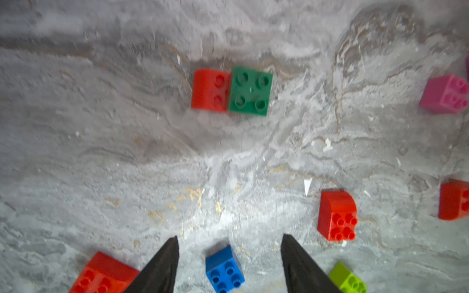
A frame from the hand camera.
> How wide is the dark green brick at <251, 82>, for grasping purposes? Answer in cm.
3.2 cm
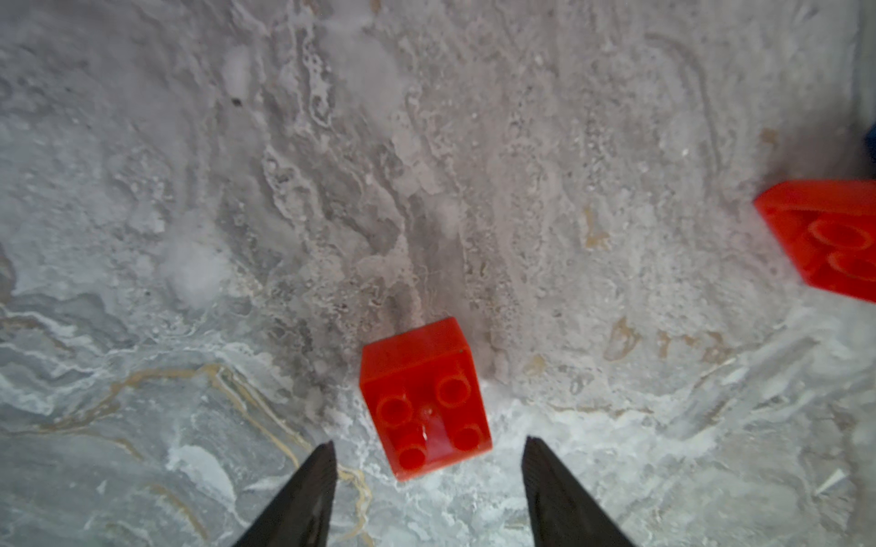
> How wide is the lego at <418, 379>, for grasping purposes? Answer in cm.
2.9 cm
